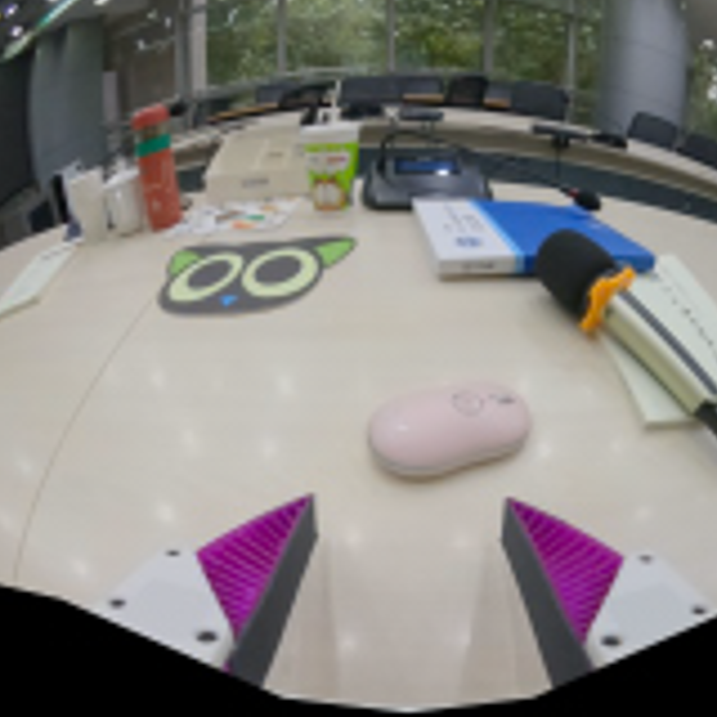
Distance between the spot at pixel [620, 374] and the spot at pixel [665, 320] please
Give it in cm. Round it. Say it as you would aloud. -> Twelve centimetres
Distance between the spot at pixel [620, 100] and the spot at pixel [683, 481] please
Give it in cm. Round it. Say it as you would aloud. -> Four hundred eight centimetres
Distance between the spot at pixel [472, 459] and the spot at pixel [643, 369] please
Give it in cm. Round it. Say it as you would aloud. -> Nineteen centimetres
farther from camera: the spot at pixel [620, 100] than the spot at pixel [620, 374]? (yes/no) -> Yes
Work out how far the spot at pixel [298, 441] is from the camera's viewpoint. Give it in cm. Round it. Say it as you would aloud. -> Twenty-six centimetres
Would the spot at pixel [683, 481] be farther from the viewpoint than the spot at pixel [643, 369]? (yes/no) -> No
